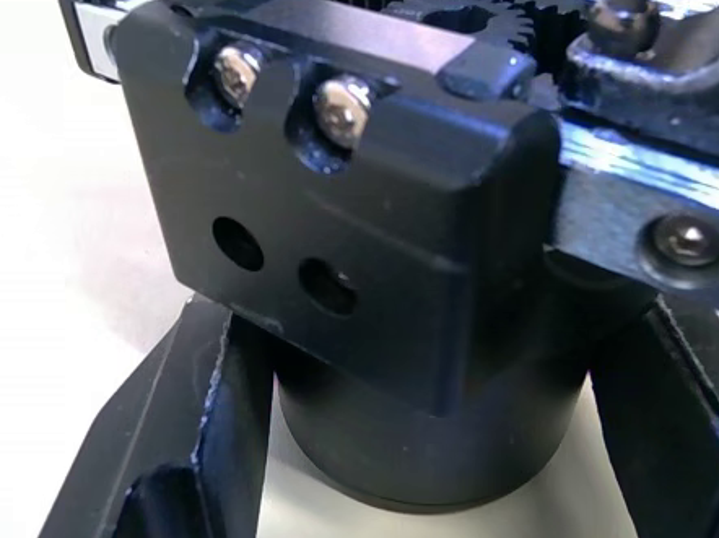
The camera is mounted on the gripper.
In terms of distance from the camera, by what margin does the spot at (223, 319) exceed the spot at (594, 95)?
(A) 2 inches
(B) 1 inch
B

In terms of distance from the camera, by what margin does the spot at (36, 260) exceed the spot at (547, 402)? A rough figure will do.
2 inches

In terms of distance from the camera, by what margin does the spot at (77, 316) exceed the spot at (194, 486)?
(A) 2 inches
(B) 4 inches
A

